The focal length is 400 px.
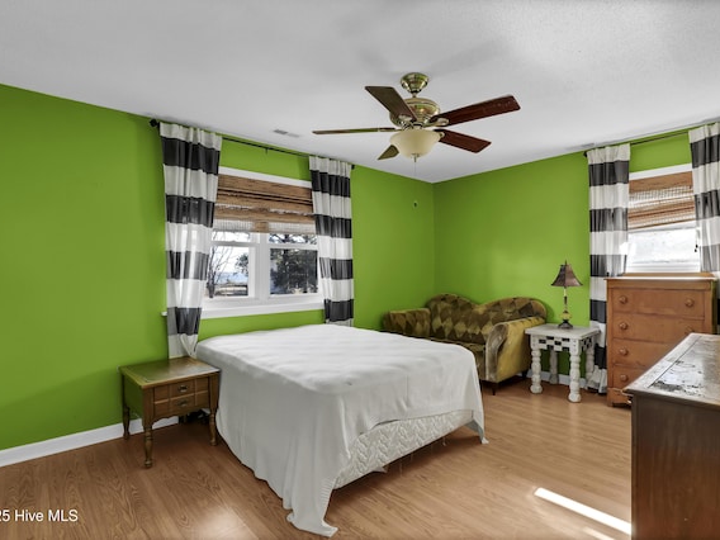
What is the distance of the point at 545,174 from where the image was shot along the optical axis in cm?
446

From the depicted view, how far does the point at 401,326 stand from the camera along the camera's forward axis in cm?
475

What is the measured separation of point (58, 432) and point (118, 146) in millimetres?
2120

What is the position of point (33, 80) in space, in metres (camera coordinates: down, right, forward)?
(-1.21, -2.09, 2.63)

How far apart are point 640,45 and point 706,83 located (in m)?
0.88

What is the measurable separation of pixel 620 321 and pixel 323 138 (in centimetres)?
316

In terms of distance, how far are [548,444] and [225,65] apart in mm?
3324

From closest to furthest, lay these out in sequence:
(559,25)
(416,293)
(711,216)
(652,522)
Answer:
(652,522), (559,25), (711,216), (416,293)

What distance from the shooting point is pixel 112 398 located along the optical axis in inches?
121

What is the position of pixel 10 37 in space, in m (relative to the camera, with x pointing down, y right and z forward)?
(-1.21, -1.82, 2.14)

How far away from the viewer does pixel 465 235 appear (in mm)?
5246

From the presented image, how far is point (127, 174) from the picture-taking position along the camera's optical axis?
3175 mm

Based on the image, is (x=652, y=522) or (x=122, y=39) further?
(x=122, y=39)

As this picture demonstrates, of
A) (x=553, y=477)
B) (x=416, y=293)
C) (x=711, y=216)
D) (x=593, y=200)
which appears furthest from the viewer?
(x=416, y=293)

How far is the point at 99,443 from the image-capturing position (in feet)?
9.83

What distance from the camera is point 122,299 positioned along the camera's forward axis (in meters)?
3.15

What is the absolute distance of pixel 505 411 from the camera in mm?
3553

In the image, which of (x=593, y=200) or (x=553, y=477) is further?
(x=593, y=200)

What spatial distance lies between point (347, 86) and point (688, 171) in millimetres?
3168

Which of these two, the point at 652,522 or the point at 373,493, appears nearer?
the point at 652,522

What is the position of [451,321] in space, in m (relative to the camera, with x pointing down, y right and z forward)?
(0.63, 1.14, 4.92)

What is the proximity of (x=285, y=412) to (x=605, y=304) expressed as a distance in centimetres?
337

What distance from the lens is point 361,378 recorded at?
226 cm
